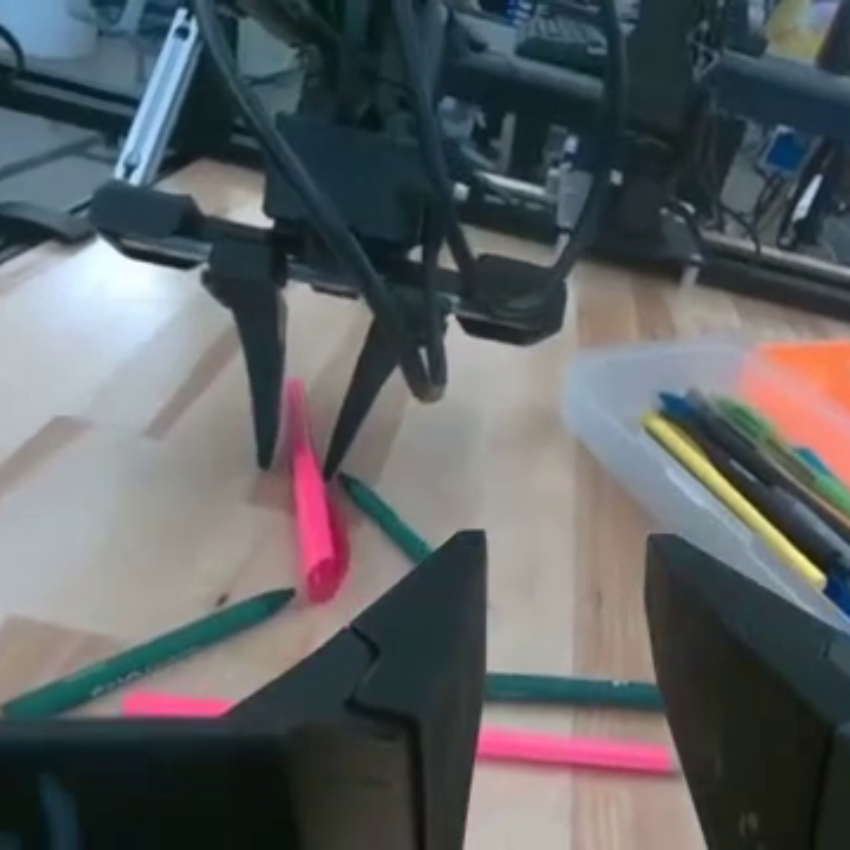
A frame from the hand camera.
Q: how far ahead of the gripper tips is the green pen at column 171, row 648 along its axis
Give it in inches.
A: About 3.8 inches.
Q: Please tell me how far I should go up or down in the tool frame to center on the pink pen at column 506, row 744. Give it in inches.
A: Down: 4.5 inches.
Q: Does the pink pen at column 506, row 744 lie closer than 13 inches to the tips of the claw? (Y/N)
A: Y.
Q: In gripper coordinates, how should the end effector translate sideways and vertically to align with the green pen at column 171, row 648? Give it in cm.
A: Left: 10.8 centimetres, down: 8.6 centimetres.
